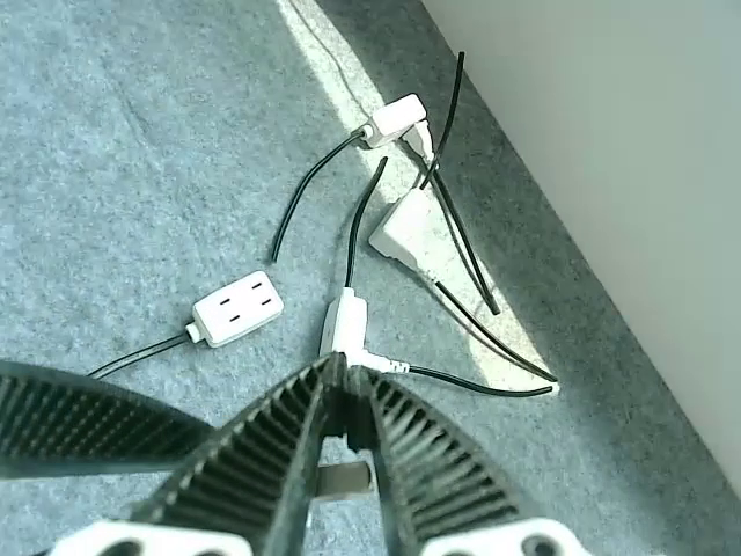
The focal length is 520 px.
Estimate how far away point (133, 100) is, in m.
0.31
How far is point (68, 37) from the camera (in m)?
0.31
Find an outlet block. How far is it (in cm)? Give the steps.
Position in the image: (237, 306)
Opposite edges: (195, 330), (275, 290)
Apparent size = sqrt((275 - 195)^2 + (330 - 290)^2) = 89 px
True size: about 4.9 cm
Distance = focal length * true size / apparent size = 520 * 4.9 / 89 = 28.6 cm
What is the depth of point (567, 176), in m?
0.41
